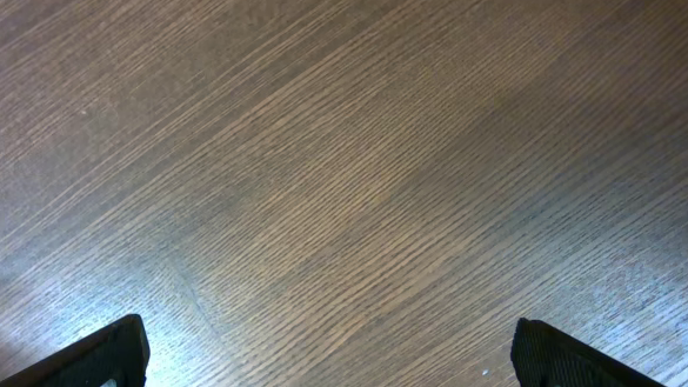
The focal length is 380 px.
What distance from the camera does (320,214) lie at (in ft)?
0.721

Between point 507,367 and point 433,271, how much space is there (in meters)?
0.066

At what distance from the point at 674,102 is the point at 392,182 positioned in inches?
6.48

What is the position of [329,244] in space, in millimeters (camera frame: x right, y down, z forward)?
(-8, 29, 219)

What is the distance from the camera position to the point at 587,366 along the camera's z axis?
69 millimetres

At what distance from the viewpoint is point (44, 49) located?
0.234 m

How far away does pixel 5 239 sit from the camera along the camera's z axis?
0.228 metres

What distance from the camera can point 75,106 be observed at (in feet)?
0.758

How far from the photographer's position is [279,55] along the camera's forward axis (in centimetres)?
22.7

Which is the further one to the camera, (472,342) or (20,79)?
(20,79)

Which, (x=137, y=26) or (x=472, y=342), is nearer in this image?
(x=472, y=342)

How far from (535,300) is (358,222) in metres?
0.107

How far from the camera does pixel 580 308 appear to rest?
21.0 cm

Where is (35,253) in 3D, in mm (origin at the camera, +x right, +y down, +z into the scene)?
(-186, 36, 227)

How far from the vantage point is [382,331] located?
0.214m

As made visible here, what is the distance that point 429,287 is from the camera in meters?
0.215

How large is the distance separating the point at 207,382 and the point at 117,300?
0.237 ft

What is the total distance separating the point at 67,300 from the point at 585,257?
0.301m

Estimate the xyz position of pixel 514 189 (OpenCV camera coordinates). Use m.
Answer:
(0.096, -0.002, 0.216)

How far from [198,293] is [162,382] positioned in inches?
2.19
